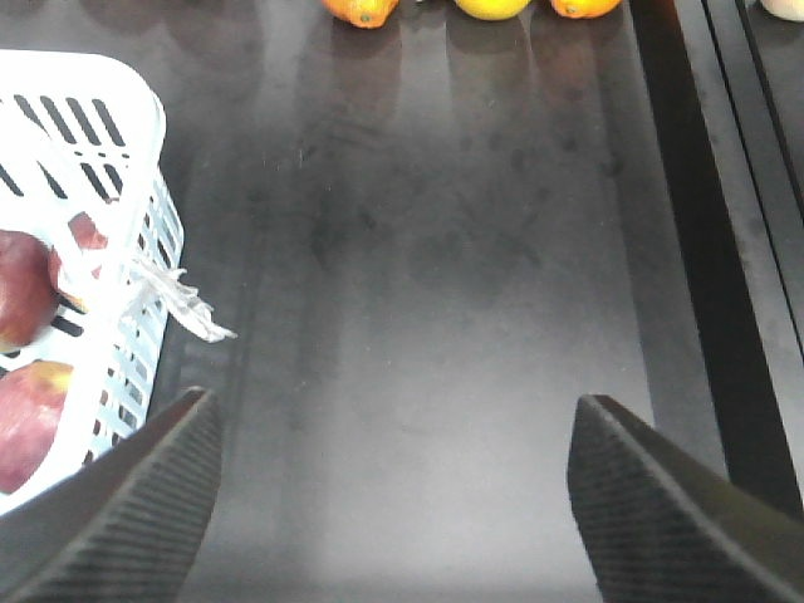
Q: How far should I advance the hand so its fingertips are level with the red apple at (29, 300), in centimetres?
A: 28.7
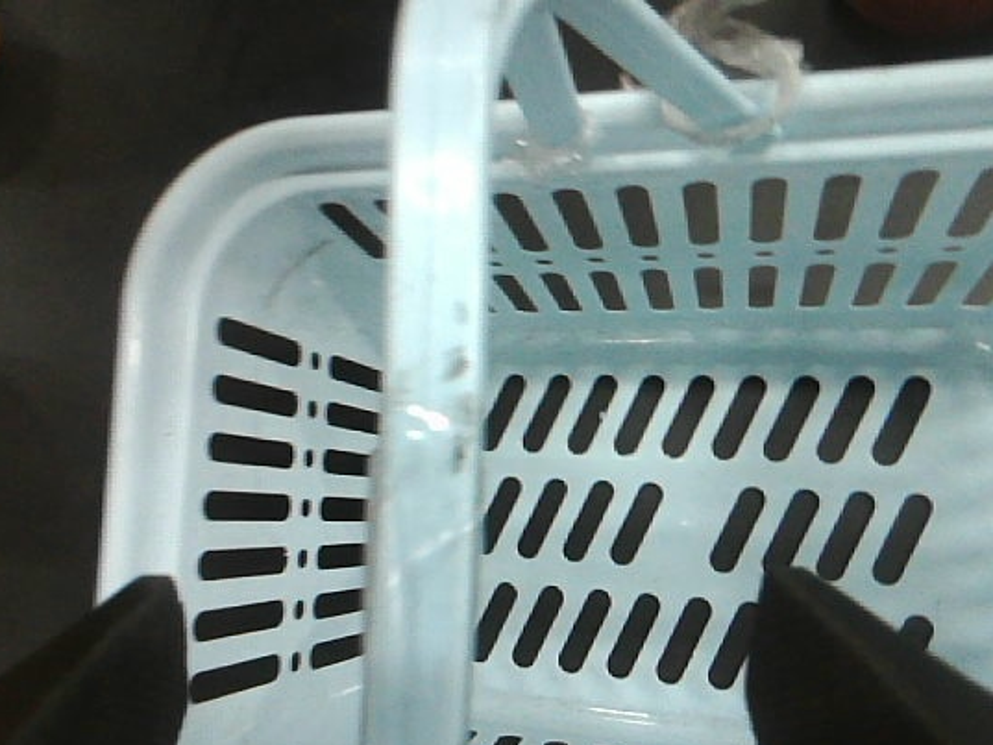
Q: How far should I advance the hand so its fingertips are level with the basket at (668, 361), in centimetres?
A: 22.9
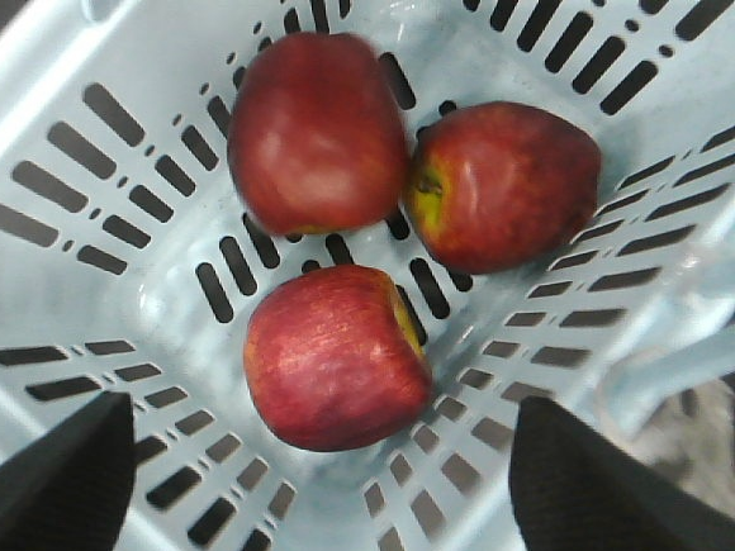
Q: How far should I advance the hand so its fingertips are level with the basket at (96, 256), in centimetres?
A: 16.4
